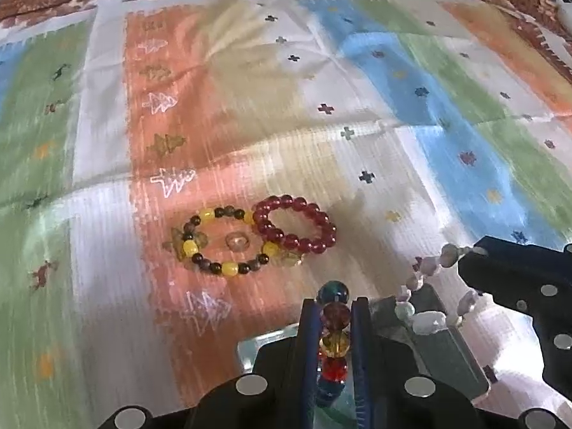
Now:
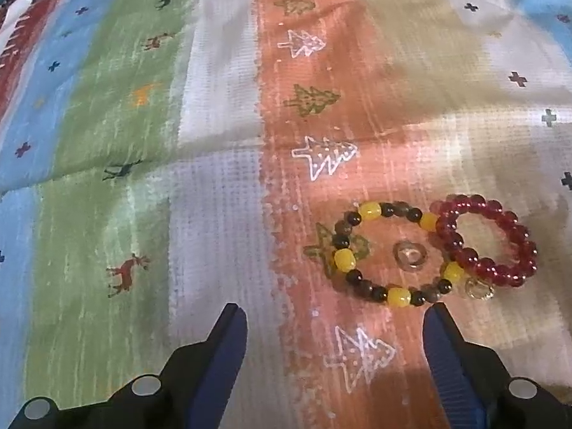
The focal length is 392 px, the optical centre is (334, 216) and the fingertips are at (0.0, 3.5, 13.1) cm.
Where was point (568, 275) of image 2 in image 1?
[365, 243]
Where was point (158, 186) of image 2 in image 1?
[61, 211]
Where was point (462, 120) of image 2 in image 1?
[273, 144]
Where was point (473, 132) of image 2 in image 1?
[283, 152]
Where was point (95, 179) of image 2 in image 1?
[15, 210]
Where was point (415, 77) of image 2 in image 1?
[243, 119]
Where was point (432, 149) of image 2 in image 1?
[251, 167]
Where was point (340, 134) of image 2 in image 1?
[184, 164]
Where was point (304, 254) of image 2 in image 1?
[162, 248]
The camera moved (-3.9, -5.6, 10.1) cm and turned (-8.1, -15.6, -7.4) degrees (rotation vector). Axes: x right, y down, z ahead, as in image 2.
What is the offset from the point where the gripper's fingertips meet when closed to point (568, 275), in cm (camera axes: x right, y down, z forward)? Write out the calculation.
In image 1: (365, 243)
Lens distortion: too large to triangulate
Estimated depth ≈ 23.4 cm
Right of the camera ≈ 16.2 cm
Down from the camera ≈ 4.1 cm
Offset = (right, down, depth) - fingertips = (16.2, 4.1, 23.4) - (0.0, 3.5, 13.1) = (16.2, 0.6, 10.3) cm
Would the fingertips close on that exact spot? no
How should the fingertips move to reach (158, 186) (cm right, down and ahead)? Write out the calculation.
In image 1: (61, 211)
Lens distortion: too large to triangulate
Estimated depth ≈ 24.6 cm
Right of the camera ≈ -11.9 cm
Down from the camera ≈ -2.0 cm
Offset = (right, down, depth) - fingertips = (-11.9, -2.0, 24.6) - (0.0, 3.5, 13.1) = (-11.9, -5.5, 11.5) cm
Would the fingertips close on that exact spot? no
